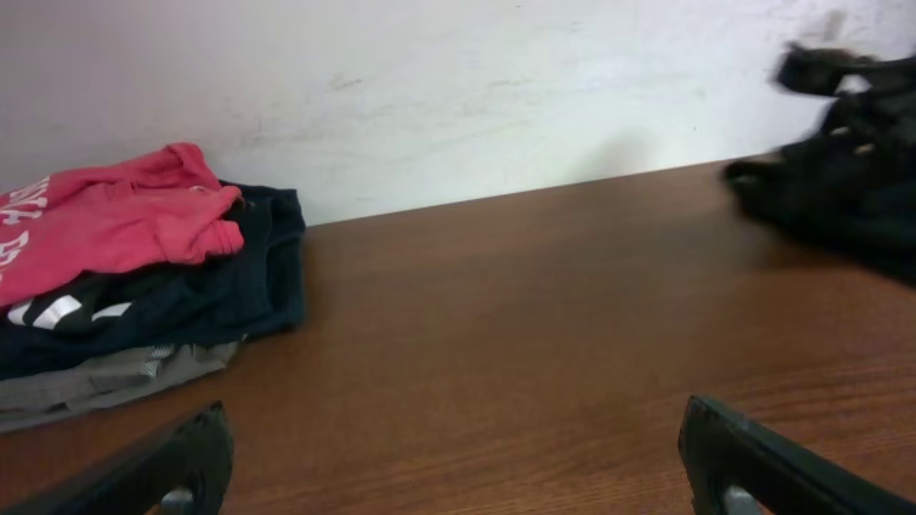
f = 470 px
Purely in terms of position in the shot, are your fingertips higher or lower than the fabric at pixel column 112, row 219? lower
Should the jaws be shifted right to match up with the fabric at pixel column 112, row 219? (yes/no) no
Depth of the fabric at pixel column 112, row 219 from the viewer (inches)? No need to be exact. 15
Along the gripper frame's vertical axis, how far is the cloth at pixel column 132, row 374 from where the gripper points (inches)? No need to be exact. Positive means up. -6
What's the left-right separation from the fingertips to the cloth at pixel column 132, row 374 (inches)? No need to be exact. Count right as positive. -10
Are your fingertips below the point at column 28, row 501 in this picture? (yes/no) no
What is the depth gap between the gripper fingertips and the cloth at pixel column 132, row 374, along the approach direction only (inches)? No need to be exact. 8
